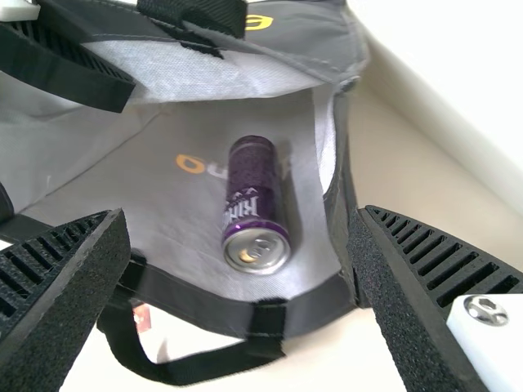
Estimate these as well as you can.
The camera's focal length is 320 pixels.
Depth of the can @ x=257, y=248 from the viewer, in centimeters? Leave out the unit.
26.4

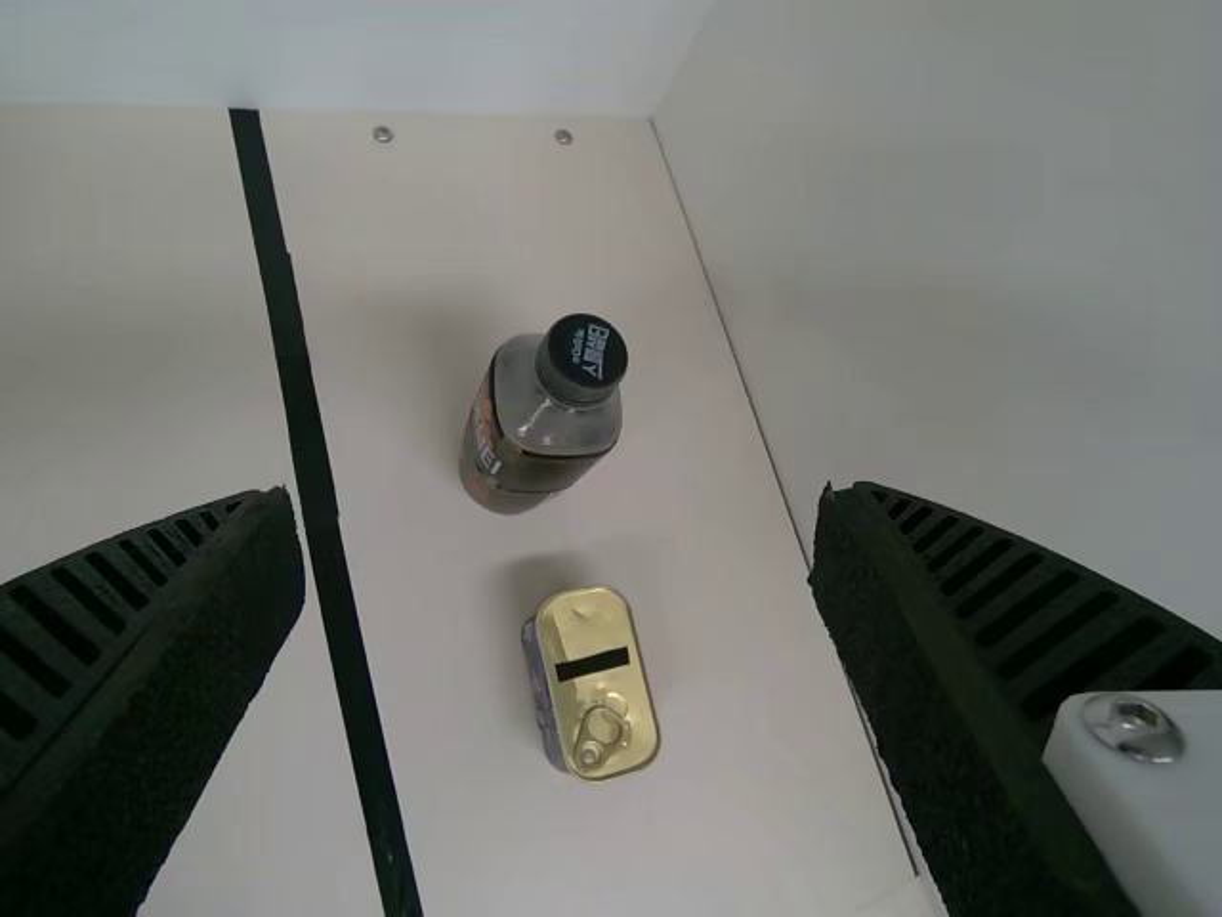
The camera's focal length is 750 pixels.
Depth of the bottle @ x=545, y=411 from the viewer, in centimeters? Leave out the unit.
35.1

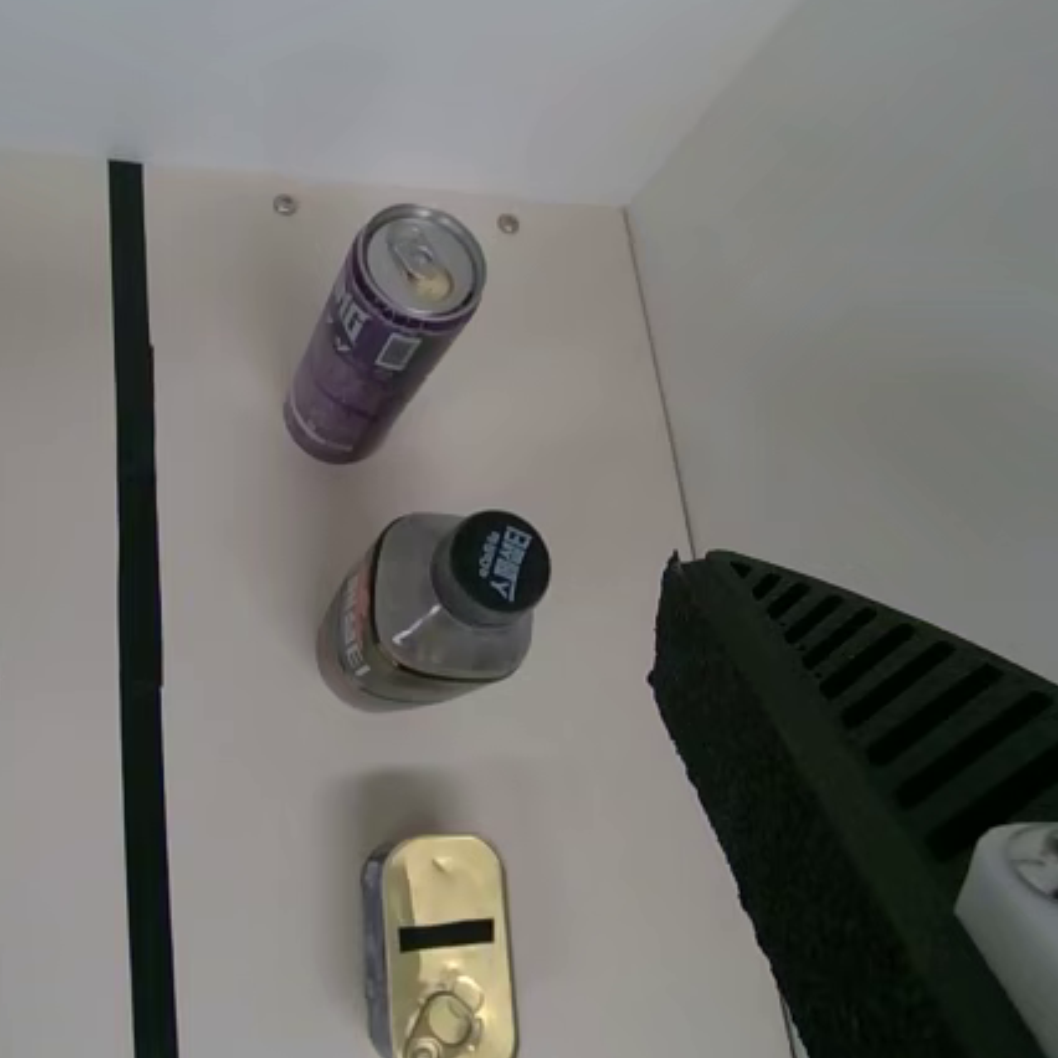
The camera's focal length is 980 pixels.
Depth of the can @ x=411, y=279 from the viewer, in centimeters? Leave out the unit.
39.0

